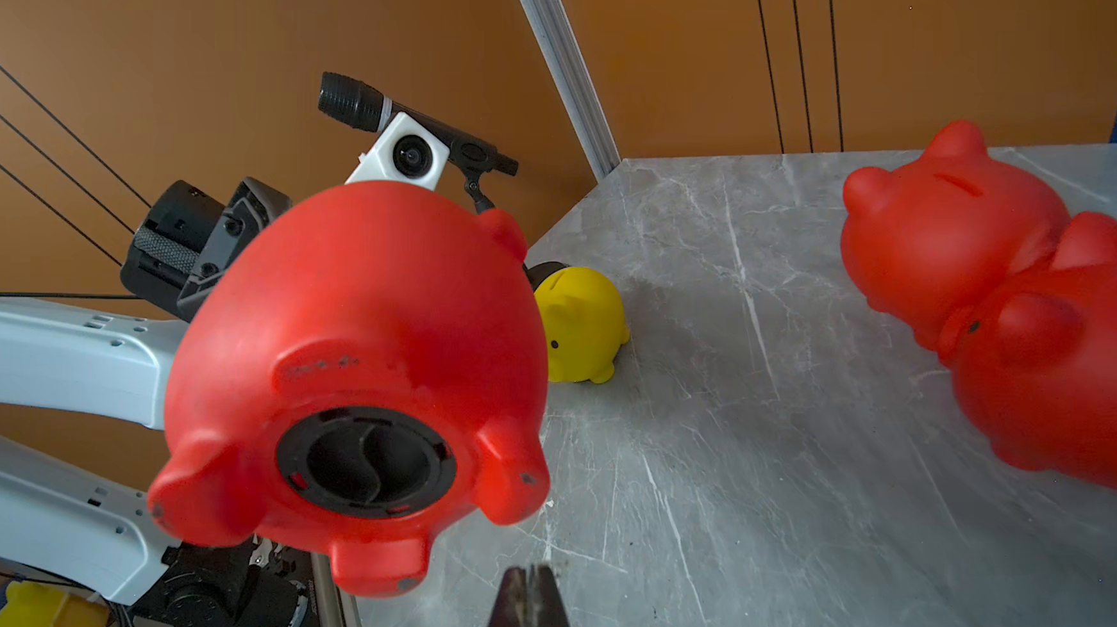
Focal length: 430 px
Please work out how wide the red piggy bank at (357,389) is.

8.9 cm.

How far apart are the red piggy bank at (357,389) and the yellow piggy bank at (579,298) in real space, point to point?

33.9 cm.

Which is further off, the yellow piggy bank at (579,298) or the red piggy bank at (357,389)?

The yellow piggy bank.

